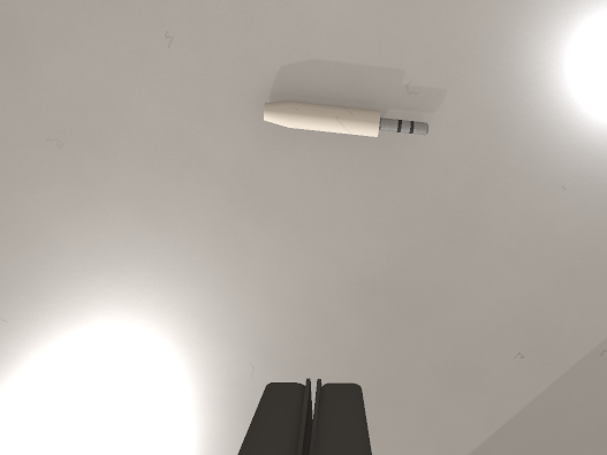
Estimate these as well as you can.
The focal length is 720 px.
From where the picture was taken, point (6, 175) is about 0.221m away.
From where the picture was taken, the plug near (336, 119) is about 0.197m away.
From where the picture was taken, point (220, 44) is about 0.196m away.
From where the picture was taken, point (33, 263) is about 0.237m away.
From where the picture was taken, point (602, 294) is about 0.232m away.
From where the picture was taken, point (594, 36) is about 0.188m away.
